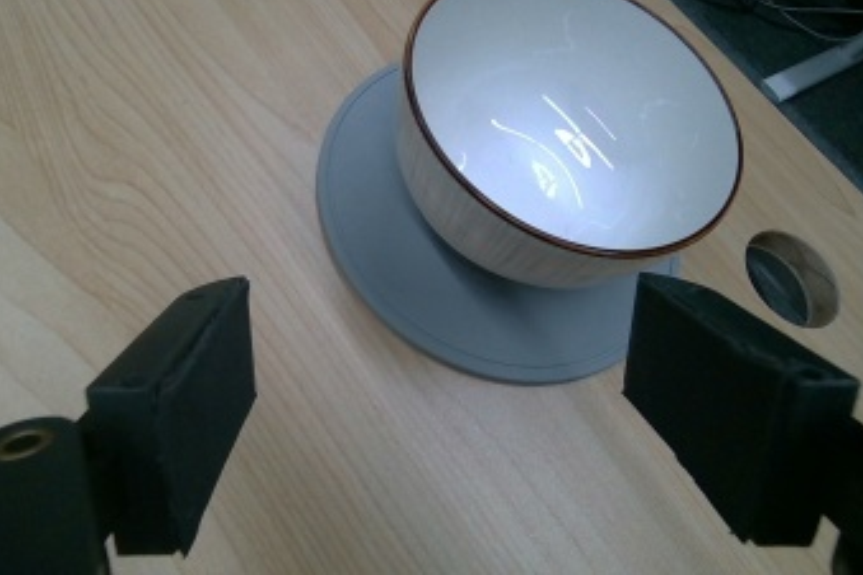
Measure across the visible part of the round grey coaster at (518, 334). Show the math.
Actual span ≈ 14.0 cm
Opposite edges: (326, 139), (595, 373)
Apparent span = √((595 − 326)² + (373 − 139)²) = 357 px
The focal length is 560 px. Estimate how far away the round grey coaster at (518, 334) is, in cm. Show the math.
Depth = focal length × actual span ÷ apparent span = 560 × 14.0 ÷ 357 = 22.0 cm
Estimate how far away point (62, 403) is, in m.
0.169
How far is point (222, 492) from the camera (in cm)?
17.0
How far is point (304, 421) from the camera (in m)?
0.184
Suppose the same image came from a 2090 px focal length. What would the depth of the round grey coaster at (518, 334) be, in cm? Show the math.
Depth = focal length × actual span ÷ apparent span = 2090 × 14.0 ÷ 357 = 82.0 cm
